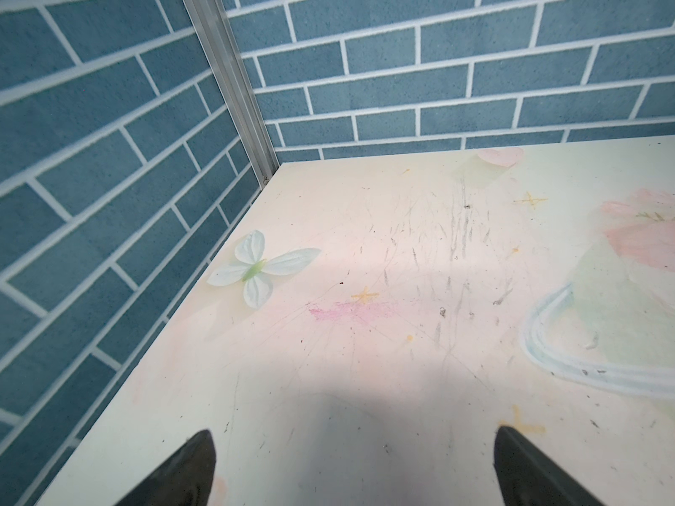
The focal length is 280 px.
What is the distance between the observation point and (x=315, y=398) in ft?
0.60

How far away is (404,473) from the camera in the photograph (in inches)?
5.58

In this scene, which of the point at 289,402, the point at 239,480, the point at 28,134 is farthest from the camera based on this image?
the point at 28,134

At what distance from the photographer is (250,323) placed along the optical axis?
246mm

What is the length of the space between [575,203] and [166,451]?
38.4 centimetres

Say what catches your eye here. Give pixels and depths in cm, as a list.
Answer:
- bare table (396, 271): 24.8 cm

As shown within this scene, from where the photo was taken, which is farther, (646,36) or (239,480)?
(646,36)

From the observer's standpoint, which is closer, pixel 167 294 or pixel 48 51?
pixel 48 51

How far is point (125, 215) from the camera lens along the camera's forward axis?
0.969 ft

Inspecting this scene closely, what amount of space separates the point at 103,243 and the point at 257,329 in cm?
16.7

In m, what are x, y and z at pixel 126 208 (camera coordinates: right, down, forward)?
(-0.206, -0.040, 0.295)

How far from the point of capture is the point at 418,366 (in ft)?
0.60

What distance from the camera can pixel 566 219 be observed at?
248 millimetres

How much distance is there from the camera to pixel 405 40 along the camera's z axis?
34.5 cm

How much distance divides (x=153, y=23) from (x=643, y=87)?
20.71 inches

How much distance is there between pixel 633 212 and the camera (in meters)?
0.24

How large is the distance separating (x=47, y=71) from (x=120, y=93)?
5.4cm

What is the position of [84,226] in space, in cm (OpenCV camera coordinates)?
(-21.9, -2.1, 26.2)
